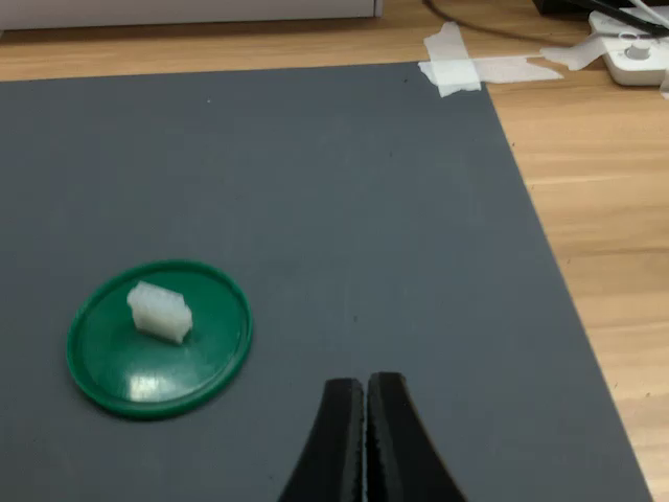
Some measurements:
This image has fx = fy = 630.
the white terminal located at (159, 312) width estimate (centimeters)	2.2
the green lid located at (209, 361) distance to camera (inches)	11.6
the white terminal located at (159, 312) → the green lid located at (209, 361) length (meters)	0.032
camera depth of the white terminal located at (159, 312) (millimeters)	295
